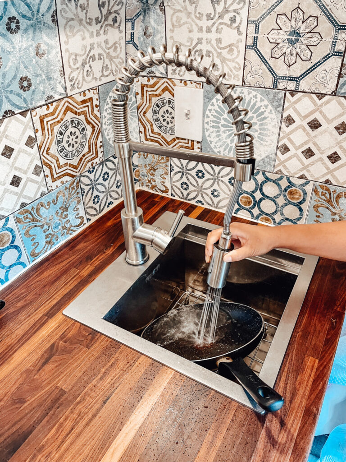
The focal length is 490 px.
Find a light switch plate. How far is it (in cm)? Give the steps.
Position in the image: (188, 113)
Edges: (187, 87), (190, 139)
Size in pixels = sqrt((190 - 187)^2 + (139 - 87)^2) = 52 px
True size ≈ 11.4 cm
Depth = focal length * true size / size in pixels = 490 * 11.4 / 52 = 107.4 cm
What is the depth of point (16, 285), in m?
0.955
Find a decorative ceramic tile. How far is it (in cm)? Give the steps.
Position in the image: (69, 136)
Edges: (56, 187), (79, 94)
Size in pixels = sqrt((79 - 56)^2 + (187 - 94)^2) = 96 px
True size ≈ 19.4 cm
Depth = focal length * true size / size in pixels = 490 * 19.4 / 96 = 99.0 cm
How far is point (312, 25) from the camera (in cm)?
88.9
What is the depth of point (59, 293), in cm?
94.1
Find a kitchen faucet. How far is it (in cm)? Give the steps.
Position in the image: (128, 146)
Edges: (174, 46), (209, 284)
Size in pixels = sqrt((209 - 174)^2 + (284 - 46)^2) = 241 px
True size ≈ 40.9 cm
Depth = focal length * true size / size in pixels = 490 * 40.9 / 241 = 83.2 cm
